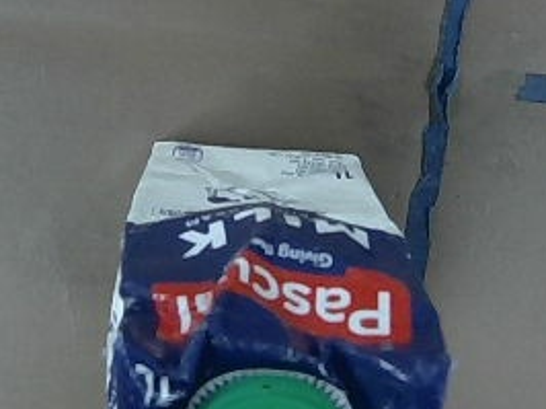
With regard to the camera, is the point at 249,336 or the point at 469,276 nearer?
the point at 249,336

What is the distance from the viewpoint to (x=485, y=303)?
0.36 m

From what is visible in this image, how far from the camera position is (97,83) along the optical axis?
0.34 metres

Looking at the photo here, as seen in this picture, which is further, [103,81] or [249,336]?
[103,81]

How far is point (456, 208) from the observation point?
35.4 centimetres

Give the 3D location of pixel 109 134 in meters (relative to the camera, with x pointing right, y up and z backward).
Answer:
(-0.059, 0.025, -0.341)

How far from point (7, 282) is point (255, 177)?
11.2 cm

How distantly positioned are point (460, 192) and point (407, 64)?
51mm

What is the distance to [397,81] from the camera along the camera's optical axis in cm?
34.2

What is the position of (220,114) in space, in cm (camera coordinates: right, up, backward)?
(-1.9, 3.3, -34.1)

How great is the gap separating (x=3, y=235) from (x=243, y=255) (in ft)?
0.60

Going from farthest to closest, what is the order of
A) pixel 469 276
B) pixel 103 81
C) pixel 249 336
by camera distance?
pixel 469 276
pixel 103 81
pixel 249 336

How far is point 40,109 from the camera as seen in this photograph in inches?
13.29

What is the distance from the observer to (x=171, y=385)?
168 millimetres

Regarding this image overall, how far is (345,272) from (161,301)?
3.8 cm

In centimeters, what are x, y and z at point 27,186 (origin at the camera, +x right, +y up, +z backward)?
(-9.0, 0.7, -34.4)

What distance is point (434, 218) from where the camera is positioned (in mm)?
355

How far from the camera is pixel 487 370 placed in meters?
0.37

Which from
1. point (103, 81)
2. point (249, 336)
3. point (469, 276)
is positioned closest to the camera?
point (249, 336)

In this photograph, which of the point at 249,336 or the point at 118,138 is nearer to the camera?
the point at 249,336

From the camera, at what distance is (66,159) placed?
0.34 m

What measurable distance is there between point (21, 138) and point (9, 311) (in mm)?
66

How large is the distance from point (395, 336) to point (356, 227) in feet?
0.15
